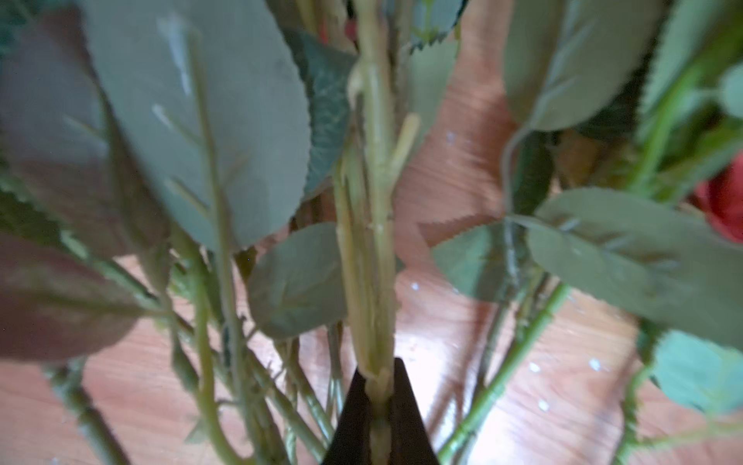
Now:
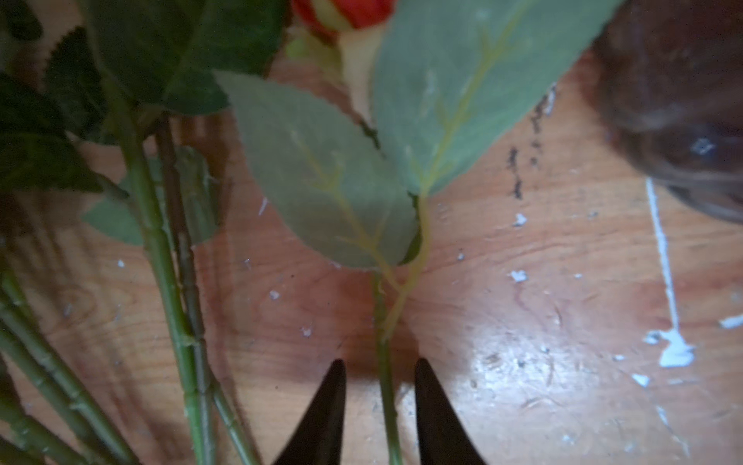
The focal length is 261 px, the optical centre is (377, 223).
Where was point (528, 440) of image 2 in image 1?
out of view
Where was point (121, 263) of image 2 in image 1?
[414, 286]
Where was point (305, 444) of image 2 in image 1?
on the gripper
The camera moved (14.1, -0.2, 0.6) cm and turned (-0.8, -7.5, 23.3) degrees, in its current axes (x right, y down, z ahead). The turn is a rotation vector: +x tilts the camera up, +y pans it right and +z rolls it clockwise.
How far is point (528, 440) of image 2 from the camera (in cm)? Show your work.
In image 1: out of view, so can't triangulate
Depth ≈ 9.8 cm
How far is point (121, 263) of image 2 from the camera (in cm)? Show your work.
In image 1: (414, 286)
Lens distortion: small
Corrected for the turn = (414, 286) rotated by (0.8, 7.5, -23.3) degrees = (471, 257)
Shift in x = 471 - 121 = 350 px
Pixels from centre = 471 - 377 = 94 px
Depth = (focal length · move right - pixels from centre · move ahead) / shift = (261 · 14.1 - 94 · 0.6) / 350 = (3680.1 - 56.4) / 350 = 3623.7 / 350 = 10.4 cm
